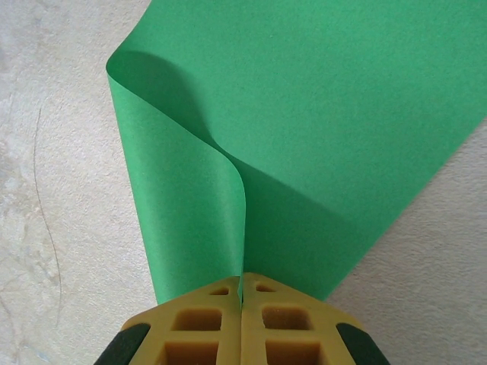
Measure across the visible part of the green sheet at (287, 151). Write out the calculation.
Actual size ≈ 9.9 cm
Opposite edges: (124, 151), (453, 151)
Apparent size = 453 − 124 = 329 px
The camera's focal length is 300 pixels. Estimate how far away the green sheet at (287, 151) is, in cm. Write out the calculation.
Depth = focal length × actual size ÷ apparent size = 300 × 9.9 ÷ 329 = 9.0 cm
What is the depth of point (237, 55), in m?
0.09
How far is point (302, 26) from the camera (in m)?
0.08
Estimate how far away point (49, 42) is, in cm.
11.9
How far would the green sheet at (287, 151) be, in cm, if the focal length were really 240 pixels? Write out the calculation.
Depth = focal length × actual size ÷ apparent size = 240 × 9.9 ÷ 329 = 7.2 cm
